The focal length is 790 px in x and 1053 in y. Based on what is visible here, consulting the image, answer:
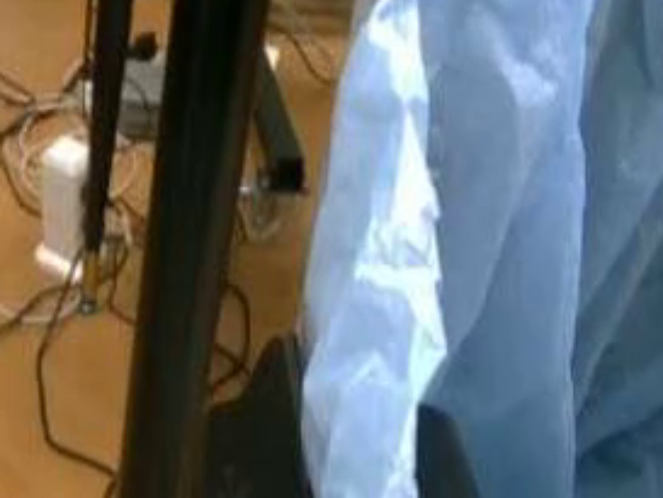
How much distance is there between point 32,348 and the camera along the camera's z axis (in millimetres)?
1170

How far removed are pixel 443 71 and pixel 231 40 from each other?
249mm

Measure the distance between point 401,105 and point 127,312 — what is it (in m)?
1.205

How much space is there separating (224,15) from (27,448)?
83.3 cm

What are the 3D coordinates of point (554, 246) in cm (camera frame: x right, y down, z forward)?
(3.9, 0.0, 14.4)

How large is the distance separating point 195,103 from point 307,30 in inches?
71.03

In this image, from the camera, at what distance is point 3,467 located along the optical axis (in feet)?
3.324

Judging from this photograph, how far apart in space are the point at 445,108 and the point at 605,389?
0.103 metres

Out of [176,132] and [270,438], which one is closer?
[270,438]

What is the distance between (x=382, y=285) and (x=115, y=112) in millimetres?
1039

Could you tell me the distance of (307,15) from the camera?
220.2 cm

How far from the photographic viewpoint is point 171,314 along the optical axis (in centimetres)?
42.3

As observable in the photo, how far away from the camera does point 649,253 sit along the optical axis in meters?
0.183

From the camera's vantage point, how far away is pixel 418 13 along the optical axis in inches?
4.86

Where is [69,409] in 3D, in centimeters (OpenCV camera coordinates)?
(-38.3, 17.5, 110.5)

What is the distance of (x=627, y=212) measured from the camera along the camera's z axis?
174 mm

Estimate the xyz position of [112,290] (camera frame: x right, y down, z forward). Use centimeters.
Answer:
(-36.8, 5.2, 130.2)

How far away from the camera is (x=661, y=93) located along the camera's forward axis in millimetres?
165

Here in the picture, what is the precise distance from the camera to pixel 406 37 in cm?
12.1
